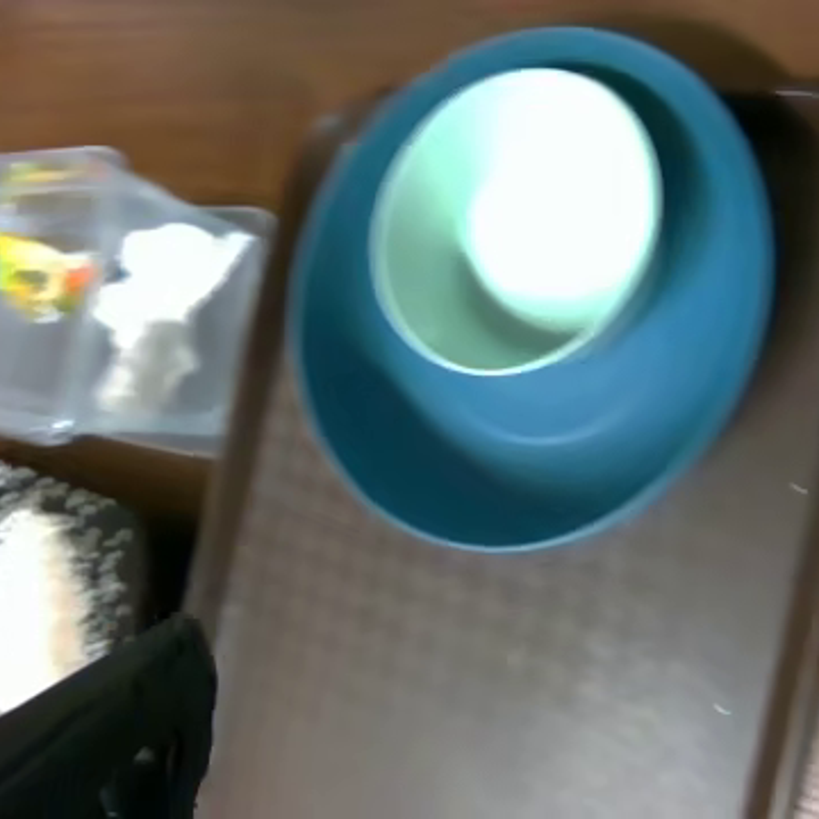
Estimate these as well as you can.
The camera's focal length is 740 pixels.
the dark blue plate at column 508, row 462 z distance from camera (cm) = 32
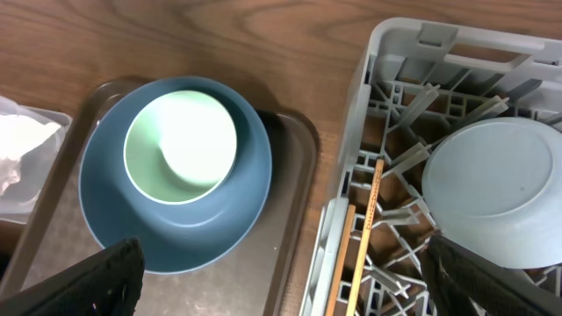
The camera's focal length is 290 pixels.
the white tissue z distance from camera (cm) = 33
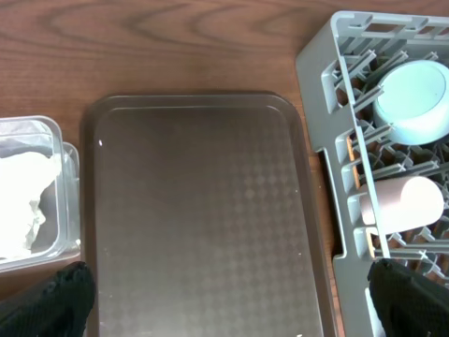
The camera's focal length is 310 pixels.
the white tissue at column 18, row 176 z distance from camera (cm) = 33
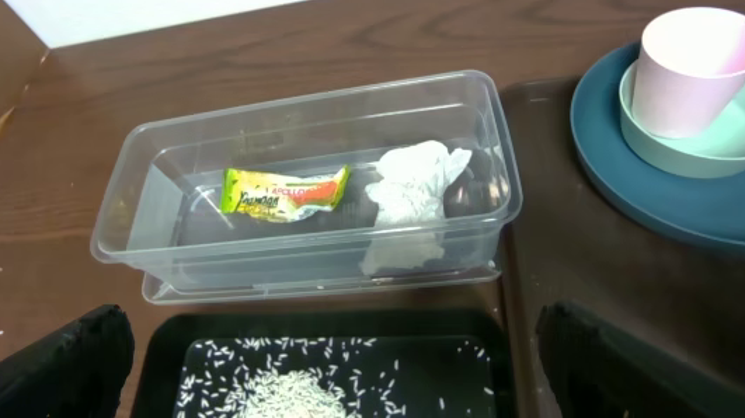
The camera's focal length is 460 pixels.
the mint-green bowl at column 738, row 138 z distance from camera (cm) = 36
